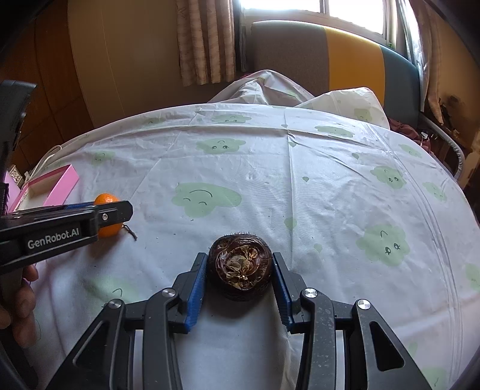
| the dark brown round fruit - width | 0.039 m |
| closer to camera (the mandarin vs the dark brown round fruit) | the dark brown round fruit |
